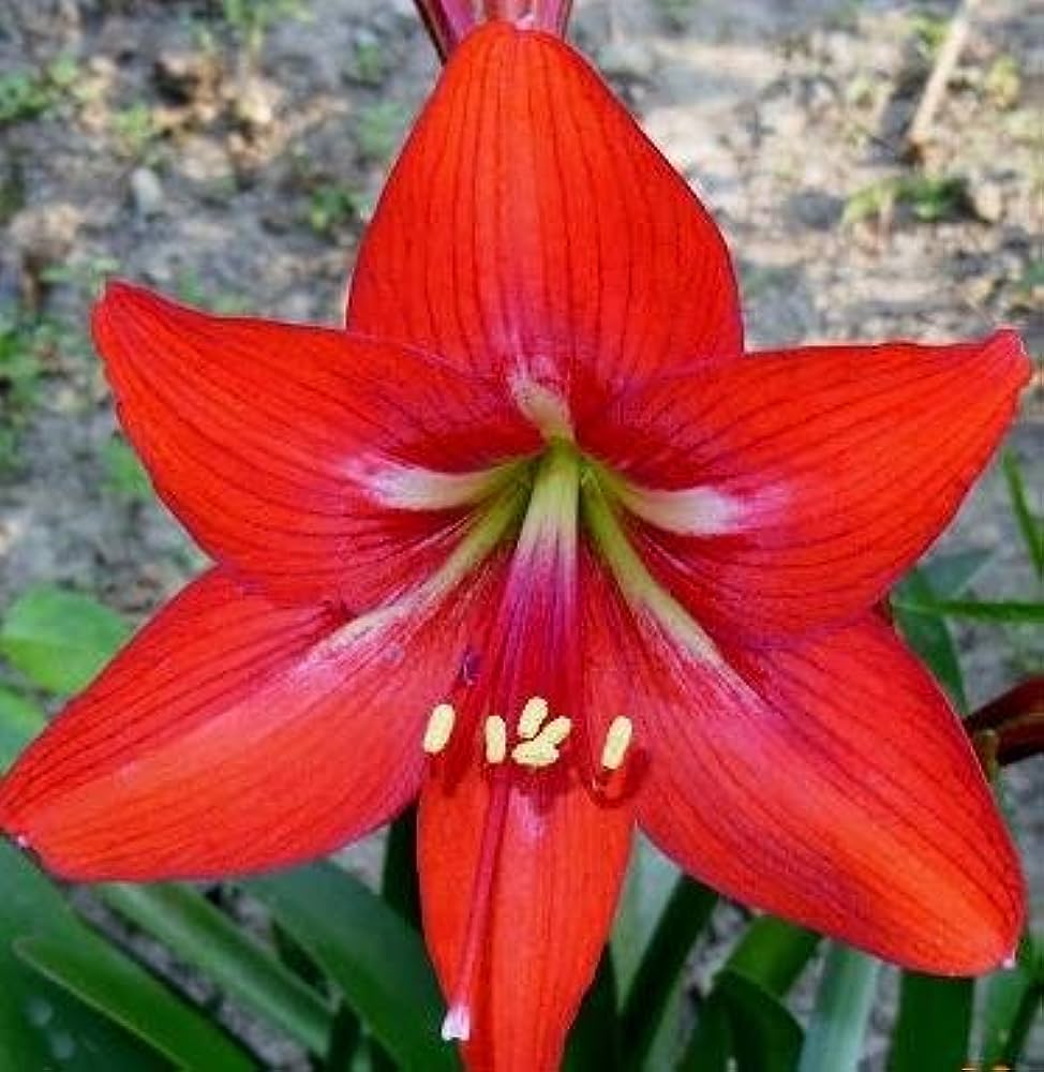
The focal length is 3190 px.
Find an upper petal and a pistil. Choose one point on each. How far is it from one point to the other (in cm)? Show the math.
Upper petal: pixel (805, 473), depth ≈ 44.7 cm
Pistil: pixel (511, 681), depth ≈ 48.6 cm
Difference across the image ≈ 5.1 cm
Depth difference = 48.6 - 44.7 = 3.9 cm
Straight-line distance = √(difference across the image² + depth difference²) = √(5.1² + 3.9²) = 6.4 cm
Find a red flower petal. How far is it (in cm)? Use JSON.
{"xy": [299, 445], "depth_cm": 46.0}
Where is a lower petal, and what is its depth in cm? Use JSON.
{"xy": [828, 795], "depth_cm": 47.1}
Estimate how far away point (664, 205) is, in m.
0.432
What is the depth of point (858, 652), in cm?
46.8
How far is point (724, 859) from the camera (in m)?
0.480
